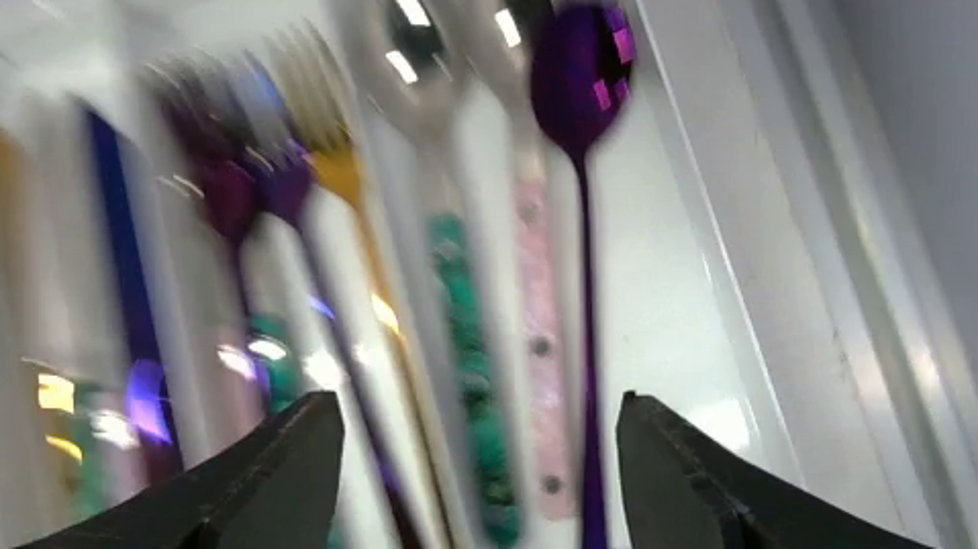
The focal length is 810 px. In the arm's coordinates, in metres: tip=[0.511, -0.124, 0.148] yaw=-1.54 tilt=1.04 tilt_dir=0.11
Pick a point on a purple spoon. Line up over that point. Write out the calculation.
Purple spoon: at (584, 56)
Going straight down, the gripper lands at: (534, 427)
Gap right in the image ≈ 0.022 m
Gap up in the image ≈ 0.129 m
Image right, in the arm's axes = (cos(yaw), sin(yaw)) = (cos(-1.54), sin(-1.54)) = (0.031, -1.000)
Image up, in the arm's axes = (-sin(yaw), cos(yaw)) = (1.000, 0.031)
Move = gap right · image right + gap up · image up = 0.022 · (0.031, -1.000) + 0.129 · (1.000, 0.031) = (0.130, -0.018) m
New position = tip + move = (0.511, -0.124) + (0.130, -0.018) = (0.641, -0.142) m
Length of the move = √(0.130² + (-0.018)²) = 0.131 m
Already lined up (within 0.02 m)? 0.131 ≥ 0.02, so no
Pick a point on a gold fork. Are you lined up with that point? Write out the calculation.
Gold fork: at (311, 82)
Going straight down, the gripper lands at: (534, 427)
Gap right in the image ≈ -0.083 m
Gap up in the image ≈ 0.132 m
Image right, in the arm's axes = (cos(yaw), sin(yaw)) = (cos(-1.54), sin(-1.54)) = (0.031, -1.000)
Image up, in the arm's axes = (-sin(yaw), cos(yaw)) = (1.000, 0.031)
Move = gap right · image right + gap up · image up = -0.083 · (0.031, -1.000) + 0.132 · (1.000, 0.031) = (0.129, 0.087) m
New position = tip + move = (0.511, -0.124) + (0.129, 0.087) = (0.640, -0.037) m
Length of the move = √(0.129² + 0.087²) = 0.156 m
Lined up (within 0.02 m)? 0.156 ≥ 0.02, so no
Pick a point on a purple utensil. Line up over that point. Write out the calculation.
Purple utensil: at (284, 170)
Going straight down, the gripper lands at: (534, 427)
Gap right in the image ≈ -0.094 m
Gap up in the image ≈ 0.098 m
Image right, in the arm's axes = (cos(yaw), sin(yaw)) = (cos(-1.54), sin(-1.54)) = (0.031, -1.000)
Image up, in the arm's axes = (-sin(yaw), cos(yaw)) = (1.000, 0.031)
Move = gap right · image right + gap up · image up = -0.094 · (0.031, -1.000) + 0.098 · (1.000, 0.031) = (0.095, 0.097) m
New position = tip + move = (0.511, -0.124) + (0.095, 0.097) = (0.606, -0.027) m
Length of the move = √(0.095² + 0.097²) = 0.136 m
Already lined up (within 0.02 m)? 0.136 ≥ 0.02, so no
